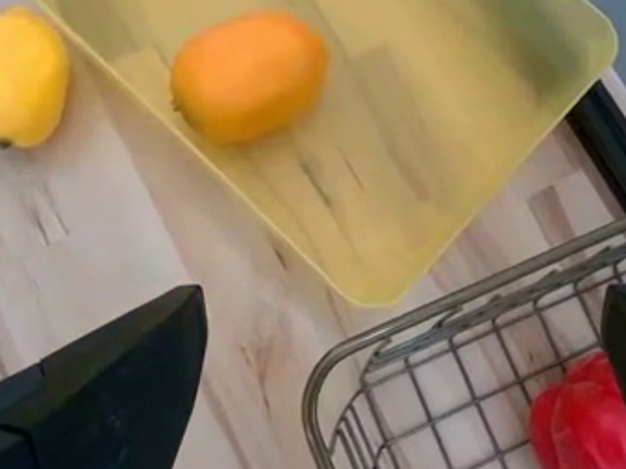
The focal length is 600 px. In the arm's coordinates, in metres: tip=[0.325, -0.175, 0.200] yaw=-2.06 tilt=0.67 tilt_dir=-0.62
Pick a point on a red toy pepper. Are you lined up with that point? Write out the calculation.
Red toy pepper: pixel (588, 440)
Spot straight below the gripper: (360, 348)
Offset right in the image ≈ 0.101 m
Offset up in the image ≈ -0.031 m
Image right, in the arm's axes = (cos(yaw), sin(yaw)) = (cos(-2.06), sin(-2.06)) = (-0.470, -0.883)
Image up, in the arm's axes = (-sin(yaw), cos(yaw)) = (0.883, -0.470)
Move = offset right · image right + offset up · image up = 0.101 · (-0.470, -0.883) + (-0.031) · (0.883, -0.470) = (-0.075, -0.075) m
New position = tip + move = (0.325, -0.175) + (-0.075, -0.075) = (0.250, -0.250) m
Length of the move = √((-0.075)² + (-0.075)²) = 0.106 m
Lined up (within 0.02 m)? 0.106 ≥ 0.02, so no
